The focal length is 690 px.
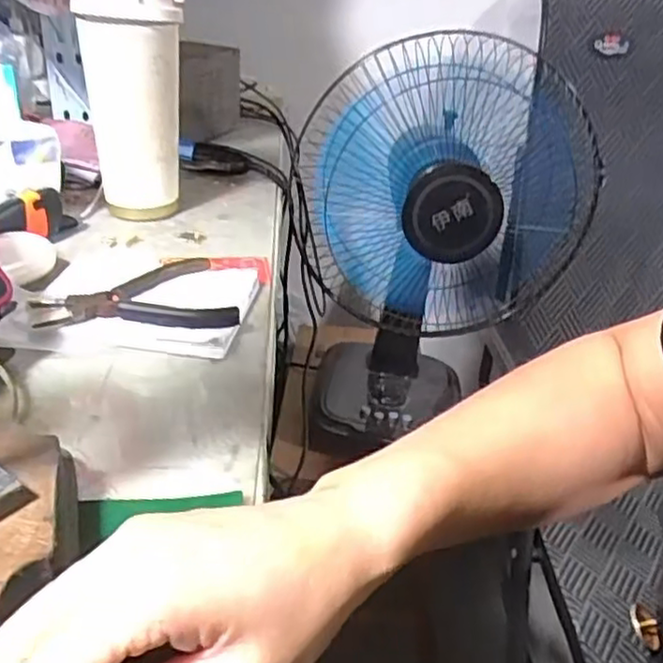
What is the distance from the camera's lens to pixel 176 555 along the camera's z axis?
0.22 meters

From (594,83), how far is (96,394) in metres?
0.93

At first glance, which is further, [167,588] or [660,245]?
[660,245]

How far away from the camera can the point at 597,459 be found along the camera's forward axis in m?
0.34

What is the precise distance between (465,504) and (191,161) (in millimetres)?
562

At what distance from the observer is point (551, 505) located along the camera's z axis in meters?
0.33

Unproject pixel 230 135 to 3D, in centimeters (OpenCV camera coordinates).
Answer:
(-13.4, -26.0, 90.9)

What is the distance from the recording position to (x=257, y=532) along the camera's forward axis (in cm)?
24.0

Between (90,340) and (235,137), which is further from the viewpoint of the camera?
(235,137)

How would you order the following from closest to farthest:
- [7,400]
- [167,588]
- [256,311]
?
1. [167,588]
2. [7,400]
3. [256,311]

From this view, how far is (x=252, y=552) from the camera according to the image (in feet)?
0.75

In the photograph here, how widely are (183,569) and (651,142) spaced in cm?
105.4

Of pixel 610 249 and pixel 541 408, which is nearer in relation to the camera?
pixel 541 408

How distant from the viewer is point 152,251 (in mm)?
582

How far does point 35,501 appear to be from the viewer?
0.28 metres

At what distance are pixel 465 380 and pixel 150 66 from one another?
33.17 inches

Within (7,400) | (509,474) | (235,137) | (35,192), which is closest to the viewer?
(509,474)

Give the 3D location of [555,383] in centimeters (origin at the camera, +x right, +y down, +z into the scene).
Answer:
(11.2, 2.6, 34.4)

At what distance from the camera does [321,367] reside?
1.03m

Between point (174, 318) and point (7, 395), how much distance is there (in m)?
0.11

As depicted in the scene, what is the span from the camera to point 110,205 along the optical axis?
628 millimetres

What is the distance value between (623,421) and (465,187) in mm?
379

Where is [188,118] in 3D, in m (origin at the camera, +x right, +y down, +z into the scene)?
(-0.172, -0.257, 0.827)
